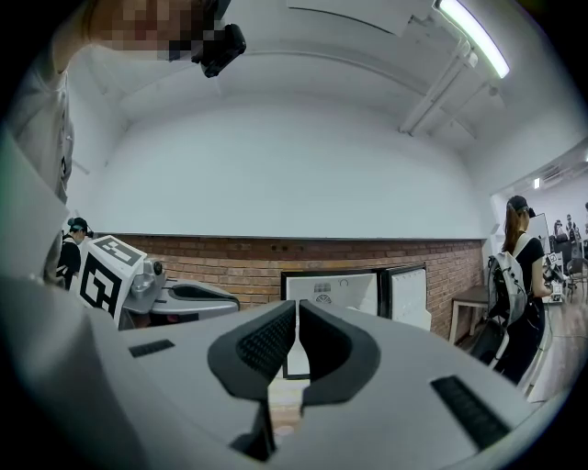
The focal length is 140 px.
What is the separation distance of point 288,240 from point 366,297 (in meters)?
0.591

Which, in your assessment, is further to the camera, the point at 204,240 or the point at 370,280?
the point at 204,240

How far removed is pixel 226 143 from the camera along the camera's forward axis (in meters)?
0.914

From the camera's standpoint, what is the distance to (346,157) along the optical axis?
99.0cm

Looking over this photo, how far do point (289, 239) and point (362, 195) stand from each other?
61.7cm

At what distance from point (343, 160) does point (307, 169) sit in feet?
1.045

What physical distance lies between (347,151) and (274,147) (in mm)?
595

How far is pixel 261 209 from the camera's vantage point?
83.8 centimetres

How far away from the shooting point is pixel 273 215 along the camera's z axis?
838mm

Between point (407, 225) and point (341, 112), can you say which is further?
point (341, 112)

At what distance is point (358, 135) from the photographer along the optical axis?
1068mm

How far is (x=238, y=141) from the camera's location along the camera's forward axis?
0.925m

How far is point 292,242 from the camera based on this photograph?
947mm

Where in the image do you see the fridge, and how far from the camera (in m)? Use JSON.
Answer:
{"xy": [334, 292], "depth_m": 0.695}

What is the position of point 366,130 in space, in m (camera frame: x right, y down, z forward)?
(0.703, -1.035, 1.100)

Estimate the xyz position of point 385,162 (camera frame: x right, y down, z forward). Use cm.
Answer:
(80.6, -64.3, 103.3)

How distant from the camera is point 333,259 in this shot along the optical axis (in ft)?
3.124
